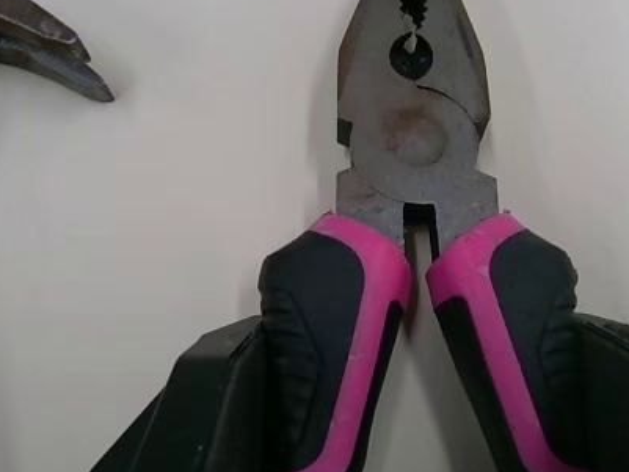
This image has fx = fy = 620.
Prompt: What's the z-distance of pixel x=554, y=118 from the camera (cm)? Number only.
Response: 11.8

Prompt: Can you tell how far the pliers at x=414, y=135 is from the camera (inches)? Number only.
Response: 4.0

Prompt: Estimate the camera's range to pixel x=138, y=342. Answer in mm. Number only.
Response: 103

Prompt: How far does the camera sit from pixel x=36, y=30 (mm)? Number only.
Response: 116

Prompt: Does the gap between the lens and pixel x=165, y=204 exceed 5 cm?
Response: yes

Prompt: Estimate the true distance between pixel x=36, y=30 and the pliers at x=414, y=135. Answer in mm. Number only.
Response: 70

